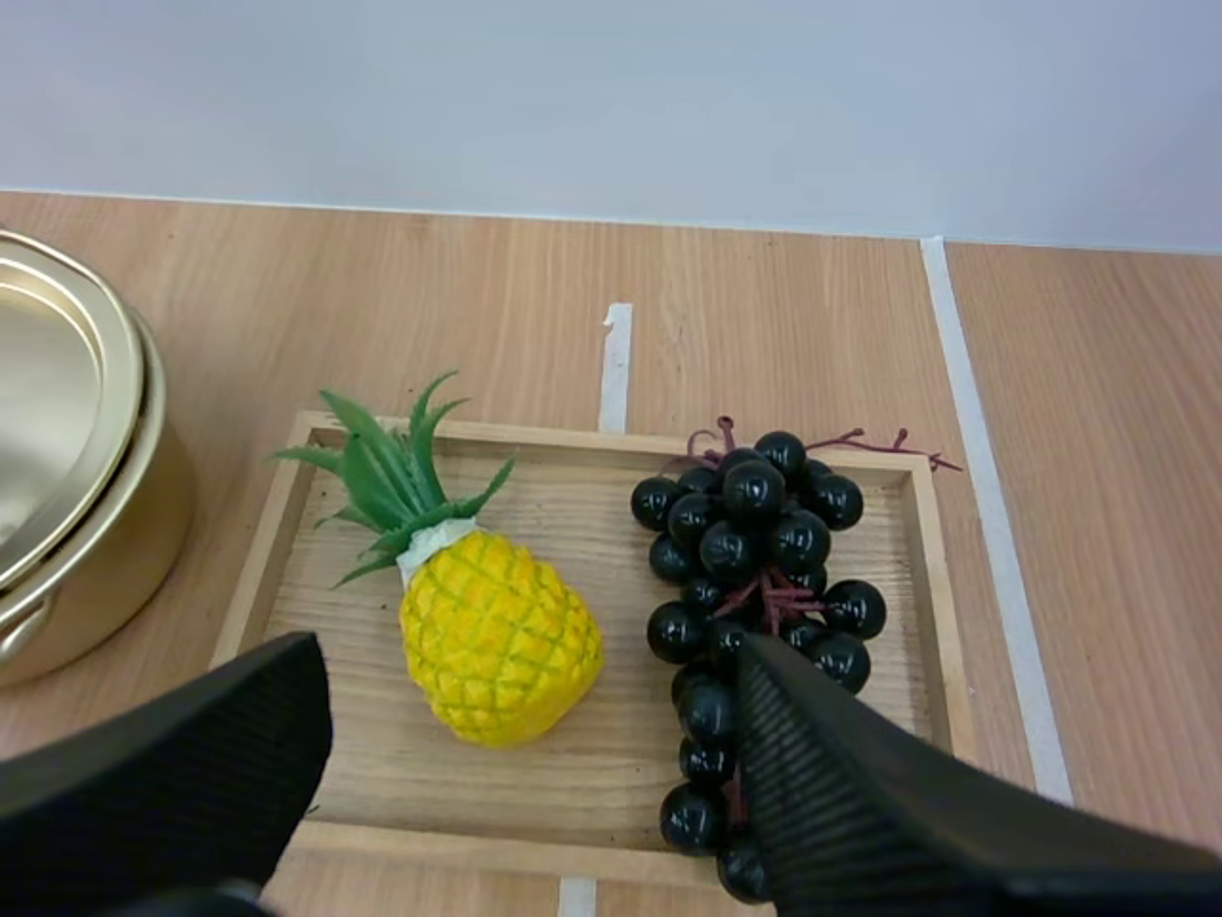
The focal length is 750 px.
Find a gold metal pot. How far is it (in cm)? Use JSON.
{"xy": [121, 516], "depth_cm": 23.6}
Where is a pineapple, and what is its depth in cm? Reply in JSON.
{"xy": [503, 644], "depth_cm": 21.6}
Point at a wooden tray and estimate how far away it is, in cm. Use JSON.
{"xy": [566, 803], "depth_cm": 24.7}
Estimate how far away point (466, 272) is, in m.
0.379
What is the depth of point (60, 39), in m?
0.326
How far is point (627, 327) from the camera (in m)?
0.362
